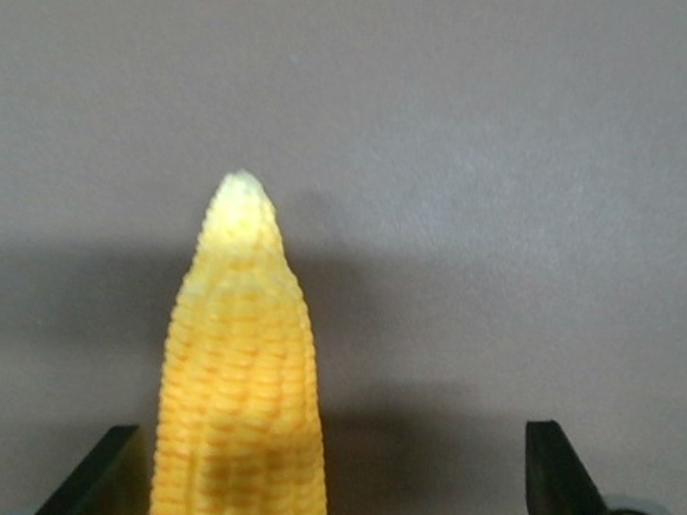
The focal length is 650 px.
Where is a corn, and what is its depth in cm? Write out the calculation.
Pixel: (237, 495)
Edge pixels: (162, 384), (315, 384)
Apparent span = 315 − 162 = 153 px
Actual span ≈ 3.8 cm
Depth = focal length × actual span ÷ apparent span = 650 × 3.8 ÷ 153 = 16.1 cm
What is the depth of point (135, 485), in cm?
14.3
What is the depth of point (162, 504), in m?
0.15
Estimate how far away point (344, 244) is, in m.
0.20
